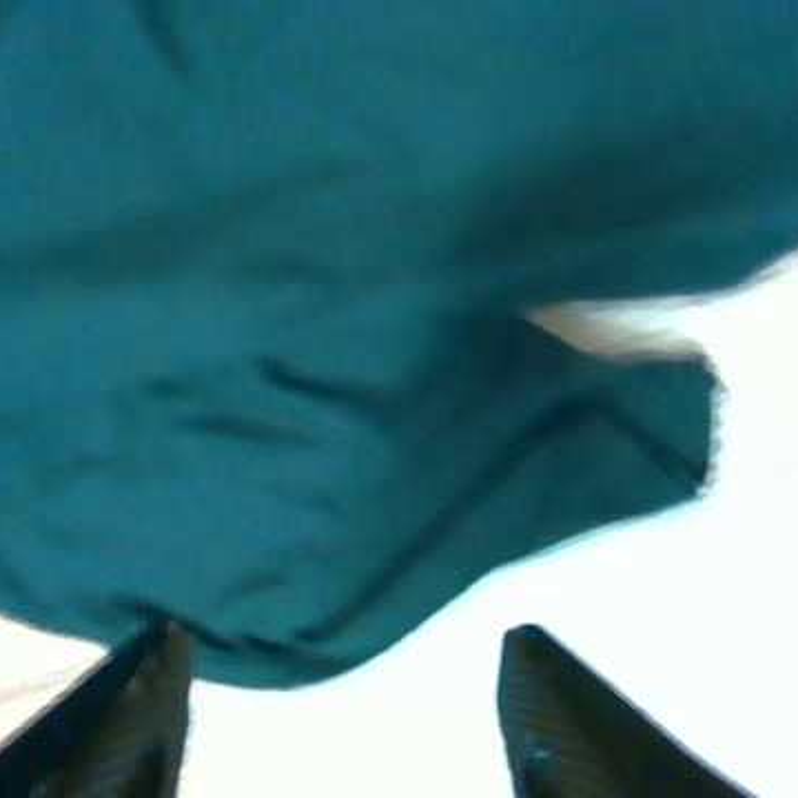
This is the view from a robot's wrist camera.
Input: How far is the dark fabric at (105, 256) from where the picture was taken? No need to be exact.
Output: approximately 30 cm
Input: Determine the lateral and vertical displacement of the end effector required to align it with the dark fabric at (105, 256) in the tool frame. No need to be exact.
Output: left by 10 cm, up by 0 cm
